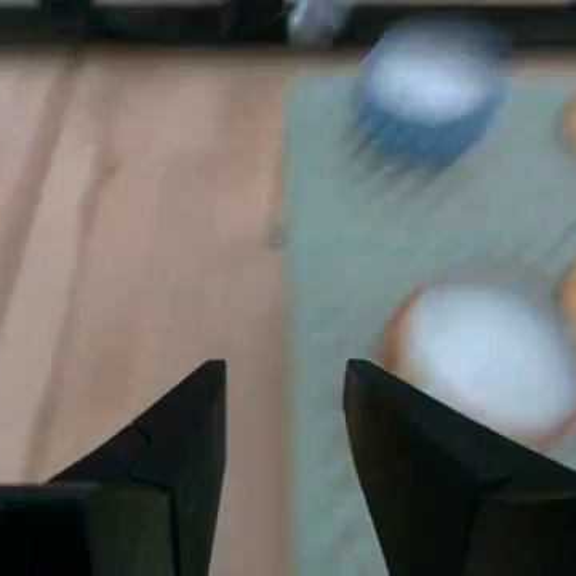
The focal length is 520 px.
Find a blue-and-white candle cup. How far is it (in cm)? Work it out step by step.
Location: (434, 66)
Opposite edges: (356, 94), (503, 94)
Size in the image = 503 - 356 = 147 px
Actual size: about 6.2 cm
Depth = focal length * actual size / size in the image = 520 * 6.2 / 147 = 21.9 cm
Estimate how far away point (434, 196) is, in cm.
23.4
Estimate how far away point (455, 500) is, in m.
0.06
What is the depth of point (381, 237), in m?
0.22
